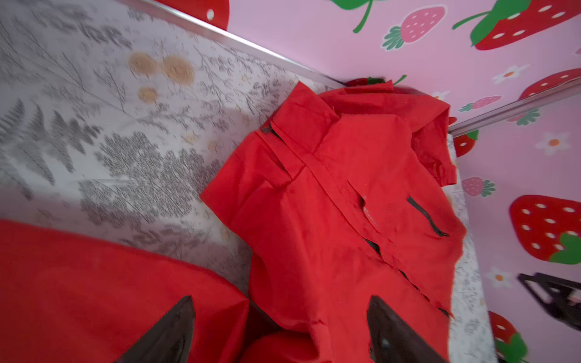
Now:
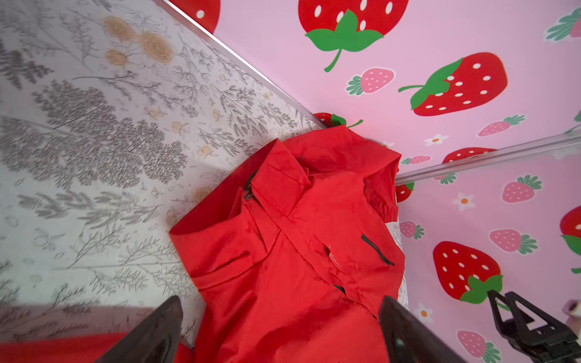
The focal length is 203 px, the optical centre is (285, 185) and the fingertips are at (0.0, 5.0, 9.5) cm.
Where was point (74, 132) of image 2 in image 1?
[132, 178]
